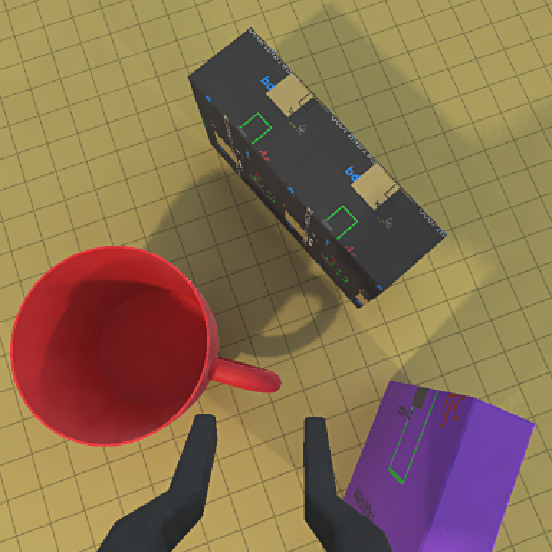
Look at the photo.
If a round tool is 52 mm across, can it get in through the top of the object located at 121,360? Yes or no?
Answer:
yes
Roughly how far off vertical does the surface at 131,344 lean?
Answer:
~90°
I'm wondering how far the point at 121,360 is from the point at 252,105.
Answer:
~162 mm
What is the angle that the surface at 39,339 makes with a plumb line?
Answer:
~2°
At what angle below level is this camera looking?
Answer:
~81°
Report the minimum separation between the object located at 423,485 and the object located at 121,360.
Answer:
~58 mm
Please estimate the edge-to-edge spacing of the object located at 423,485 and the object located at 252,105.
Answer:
~45 mm
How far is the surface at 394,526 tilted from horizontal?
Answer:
~90°
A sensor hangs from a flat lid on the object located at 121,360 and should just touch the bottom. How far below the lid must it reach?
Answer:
~83 mm
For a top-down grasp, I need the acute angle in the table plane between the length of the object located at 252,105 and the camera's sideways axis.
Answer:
~49°
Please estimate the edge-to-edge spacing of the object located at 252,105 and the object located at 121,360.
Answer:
~60 mm
